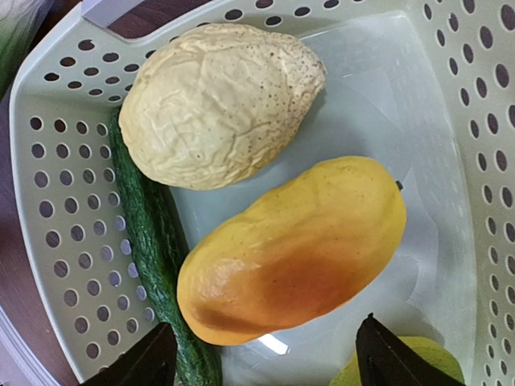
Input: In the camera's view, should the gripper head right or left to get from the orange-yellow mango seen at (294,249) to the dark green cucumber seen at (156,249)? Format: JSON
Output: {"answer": "left"}
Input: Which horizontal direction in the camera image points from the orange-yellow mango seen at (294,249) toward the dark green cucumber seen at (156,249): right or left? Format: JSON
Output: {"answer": "left"}
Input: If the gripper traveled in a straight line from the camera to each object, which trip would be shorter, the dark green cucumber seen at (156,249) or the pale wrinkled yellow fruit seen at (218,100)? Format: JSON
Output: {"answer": "the pale wrinkled yellow fruit"}
